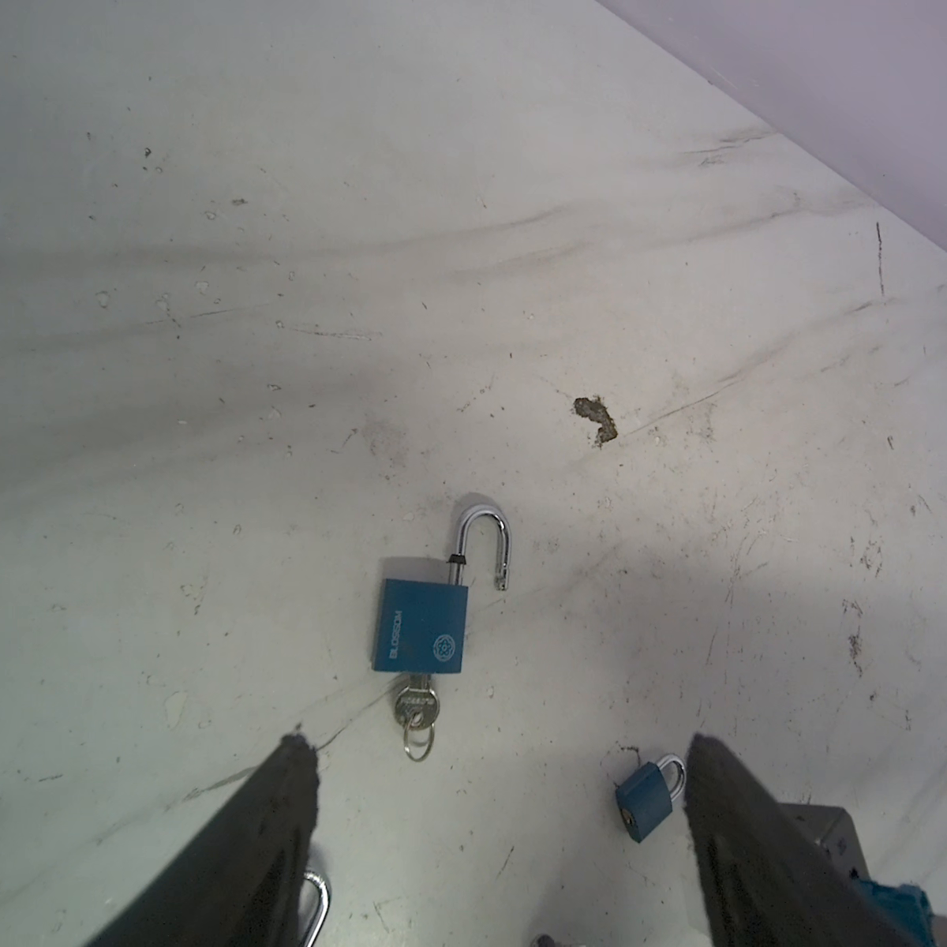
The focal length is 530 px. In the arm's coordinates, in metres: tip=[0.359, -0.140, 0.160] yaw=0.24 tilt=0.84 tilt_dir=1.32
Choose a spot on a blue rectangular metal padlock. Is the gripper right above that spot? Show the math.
Blue rectangular metal padlock: at (420, 639)
Where the gripper would land: (339, 684)
Offset right in the image: about 0.029 m
Offset up in the image: about 0.016 m
Image right, in the arm's axes = (cos(yaw), sin(yaw)) = (cos(0.24), sin(0.24)) = (0.971, 0.238)
Image up, in the arm's axes = (-sin(yaw), cos(yaw)) = (-0.238, 0.971)
Move = offset right * image right + offset up * image up = 0.029 * (0.971, 0.238) + 0.016 * (-0.238, 0.971) = (0.024, 0.022) m
New position = tip + move = (0.359, -0.140) + (0.024, 0.022) = (0.383, -0.118) m
Length of the move = sqrt(0.024^2 + 0.022^2) = 0.033 m
Lined up (within 0.02 m)? 0.033 >= 0.02, so no
